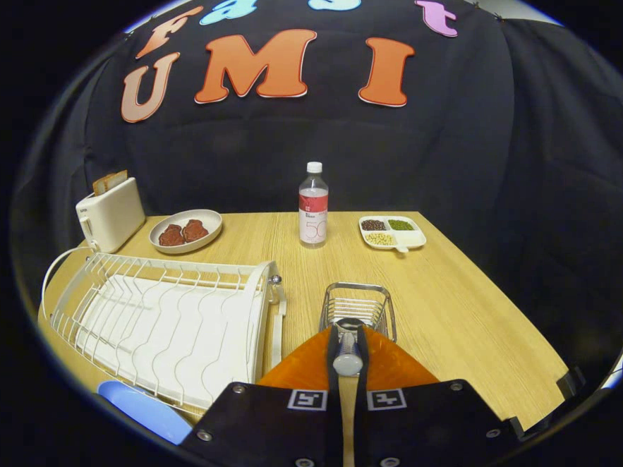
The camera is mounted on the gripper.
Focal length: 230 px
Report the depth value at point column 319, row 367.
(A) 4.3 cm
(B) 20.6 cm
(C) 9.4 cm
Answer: C
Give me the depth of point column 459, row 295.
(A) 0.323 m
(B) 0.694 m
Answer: A
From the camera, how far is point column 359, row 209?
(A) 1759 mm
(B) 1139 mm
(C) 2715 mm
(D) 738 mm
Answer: D
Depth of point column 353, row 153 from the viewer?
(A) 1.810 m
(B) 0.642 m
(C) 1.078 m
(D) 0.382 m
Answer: B
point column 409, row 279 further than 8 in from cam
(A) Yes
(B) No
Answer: A
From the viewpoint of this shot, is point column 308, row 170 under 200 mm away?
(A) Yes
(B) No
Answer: B
